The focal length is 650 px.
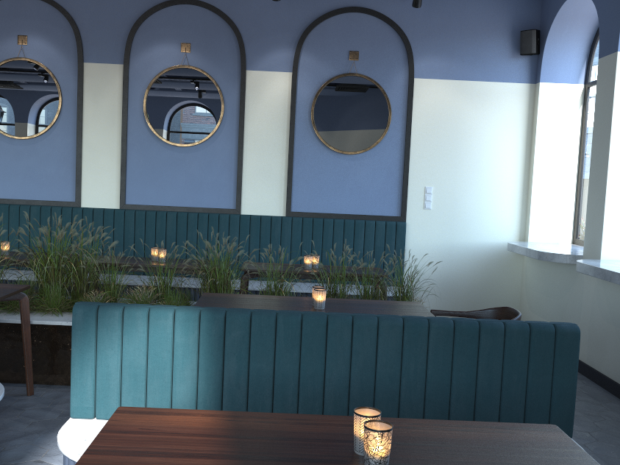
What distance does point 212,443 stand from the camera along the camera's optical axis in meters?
1.87

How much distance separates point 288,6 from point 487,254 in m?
3.41

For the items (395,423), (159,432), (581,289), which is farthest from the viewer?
(581,289)

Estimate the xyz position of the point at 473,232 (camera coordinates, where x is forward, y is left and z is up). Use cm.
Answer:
(712, -177, 0)

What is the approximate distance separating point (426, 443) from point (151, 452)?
81 cm

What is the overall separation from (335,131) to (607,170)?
8.99ft

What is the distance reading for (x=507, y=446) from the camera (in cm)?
198

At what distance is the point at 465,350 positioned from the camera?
9.30 feet

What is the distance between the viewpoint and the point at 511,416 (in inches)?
113

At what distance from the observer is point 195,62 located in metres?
6.87

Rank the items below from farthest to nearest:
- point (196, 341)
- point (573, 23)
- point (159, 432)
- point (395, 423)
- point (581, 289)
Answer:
point (573, 23) > point (581, 289) > point (196, 341) > point (395, 423) > point (159, 432)

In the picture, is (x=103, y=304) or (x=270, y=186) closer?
(x=103, y=304)

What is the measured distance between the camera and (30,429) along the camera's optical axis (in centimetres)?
379

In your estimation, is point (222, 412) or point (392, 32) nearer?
point (222, 412)

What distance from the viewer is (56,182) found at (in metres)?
6.91

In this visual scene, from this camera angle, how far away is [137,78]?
686 cm

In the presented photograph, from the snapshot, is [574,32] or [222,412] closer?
[222,412]

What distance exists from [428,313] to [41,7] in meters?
5.32

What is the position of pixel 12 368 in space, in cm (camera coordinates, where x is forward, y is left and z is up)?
(456, 211, -97)

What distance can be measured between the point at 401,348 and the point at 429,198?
4411 millimetres

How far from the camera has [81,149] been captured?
6.87 meters

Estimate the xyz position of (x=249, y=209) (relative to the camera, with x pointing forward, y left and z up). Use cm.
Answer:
(701, 65, 25)

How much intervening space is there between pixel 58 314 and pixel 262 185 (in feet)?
9.36
